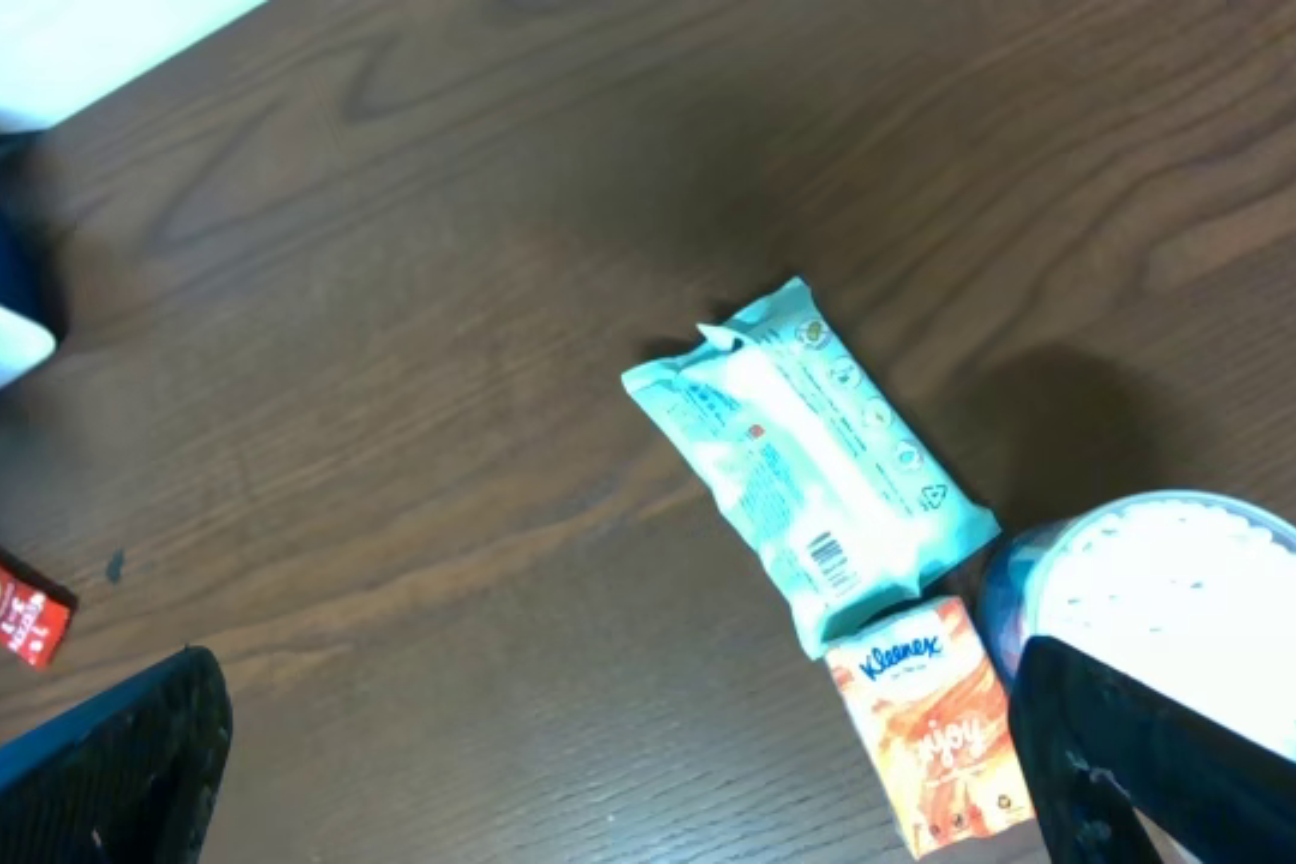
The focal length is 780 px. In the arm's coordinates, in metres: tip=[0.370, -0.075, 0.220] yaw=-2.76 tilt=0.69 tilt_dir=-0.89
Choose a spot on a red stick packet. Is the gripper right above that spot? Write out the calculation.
Red stick packet: pixel (6, 608)
Where the gripper would land: (742, 640)
Error right in the image ≈ -0.372 m
Error up in the image ≈ 0.008 m
Image right, in the arm's axes = (cos(yaw), sin(yaw)) = (cos(-2.76), sin(-2.76)) = (-0.928, -0.372)
Image up, in the arm's axes = (-sin(yaw), cos(yaw)) = (0.372, -0.928)
Move = error right · image right + error up · image up = -0.372 · (-0.928, -0.372) + 0.008 · (0.372, -0.928) = (0.348, 0.131) m
Goal = tip + move = (0.370, -0.075) + (0.348, 0.131) = (0.718, 0.056) m
Length of the move = √(0.348² + 0.131²) = 0.372 m
Lined up (within 0.02 m)? 0.372 ≥ 0.02, so no
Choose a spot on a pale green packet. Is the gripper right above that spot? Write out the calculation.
Pale green packet: pixel (860, 524)
Where the gripper would land: (742, 640)
Error right in the image ≈ 0.046 m
Error up in the image ≈ 0.043 m
Image right, in the arm's axes = (cos(yaw), sin(yaw)) = (cos(-2.76), sin(-2.76)) = (-0.928, -0.372)
Image up, in the arm's axes = (-sin(yaw), cos(yaw)) = (0.372, -0.928)
Move = error right · image right + error up · image up = 0.046 · (-0.928, -0.372) + 0.043 · (0.372, -0.928) = (-0.027, -0.057) m
Goal = tip + move = (0.370, -0.075) + (-0.027, -0.057) = (0.343, -0.132) m
Length of the move = √((-0.027)² + (-0.057)²) = 0.063 m
Lined up (within 0.02 m)? 0.063 ≥ 0.02, so no
